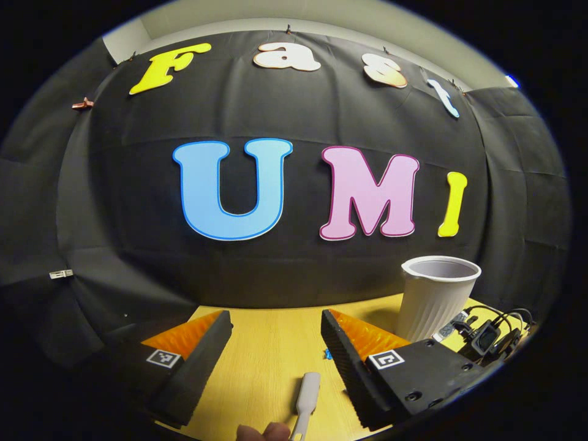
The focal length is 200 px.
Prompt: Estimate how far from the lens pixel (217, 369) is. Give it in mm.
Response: 299 millimeters

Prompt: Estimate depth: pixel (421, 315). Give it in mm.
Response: 382 millimeters

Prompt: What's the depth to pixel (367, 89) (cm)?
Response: 48 centimeters

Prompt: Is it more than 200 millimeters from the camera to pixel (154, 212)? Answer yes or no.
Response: yes

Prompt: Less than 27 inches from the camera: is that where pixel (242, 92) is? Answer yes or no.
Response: yes

